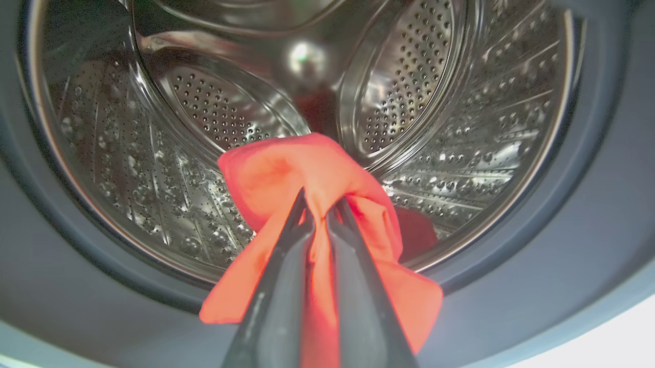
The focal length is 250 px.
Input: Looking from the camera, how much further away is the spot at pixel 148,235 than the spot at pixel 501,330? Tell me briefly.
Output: Just about 3.6 cm.
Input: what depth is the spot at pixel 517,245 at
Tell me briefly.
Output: 18.4 cm from the camera.
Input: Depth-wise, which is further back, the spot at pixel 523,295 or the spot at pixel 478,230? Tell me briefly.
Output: That's the spot at pixel 478,230.
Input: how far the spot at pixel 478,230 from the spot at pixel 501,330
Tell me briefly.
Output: Just about 8.5 cm.
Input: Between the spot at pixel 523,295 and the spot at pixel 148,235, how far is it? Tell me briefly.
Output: Estimated: 28.9 cm.
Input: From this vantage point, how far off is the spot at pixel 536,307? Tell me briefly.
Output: That's 15.7 cm.
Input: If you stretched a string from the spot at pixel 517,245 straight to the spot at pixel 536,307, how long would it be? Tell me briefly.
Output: That's roughly 4.4 cm.
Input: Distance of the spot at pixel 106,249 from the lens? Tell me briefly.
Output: 16.3 cm.
